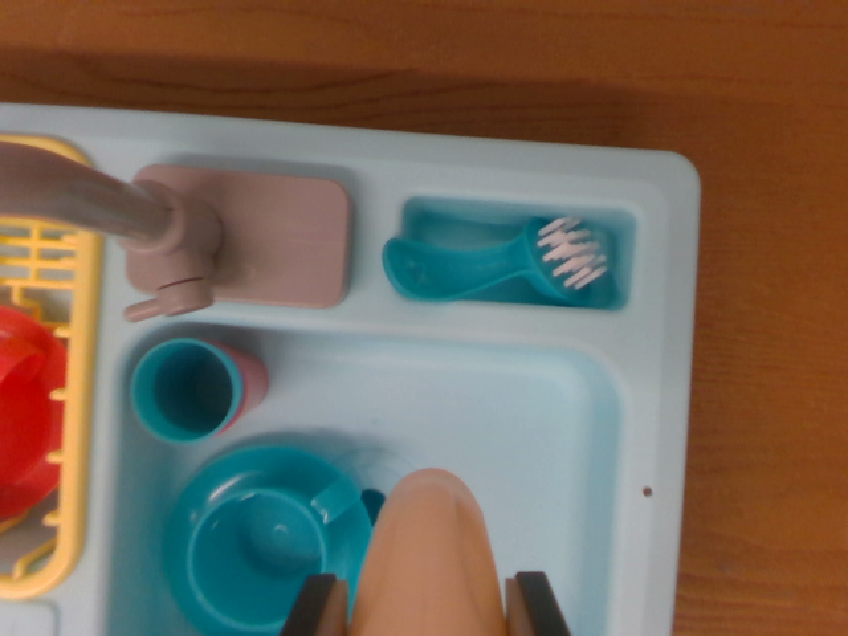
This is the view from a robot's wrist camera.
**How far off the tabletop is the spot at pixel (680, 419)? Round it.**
Approximately 4in.

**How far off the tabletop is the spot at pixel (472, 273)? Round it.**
Approximately 4in.

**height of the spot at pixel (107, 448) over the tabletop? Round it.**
Approximately 4in.

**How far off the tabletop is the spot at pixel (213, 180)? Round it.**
Approximately 5in.

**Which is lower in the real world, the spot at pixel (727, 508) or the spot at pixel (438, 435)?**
The spot at pixel (727, 508).

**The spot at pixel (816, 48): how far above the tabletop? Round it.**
Approximately 0in.

